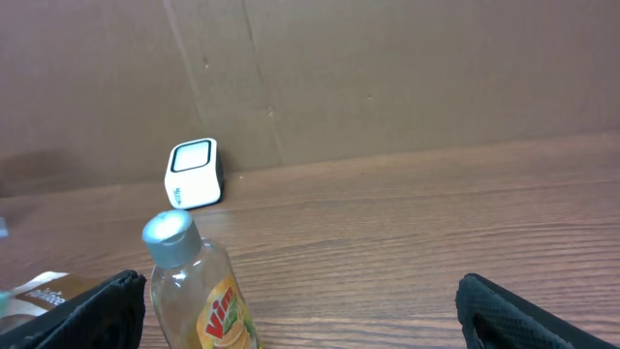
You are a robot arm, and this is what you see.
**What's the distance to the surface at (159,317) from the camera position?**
205 millimeters.

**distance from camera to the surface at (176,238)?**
188 millimeters.

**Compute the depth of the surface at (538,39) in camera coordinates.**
483 millimeters.

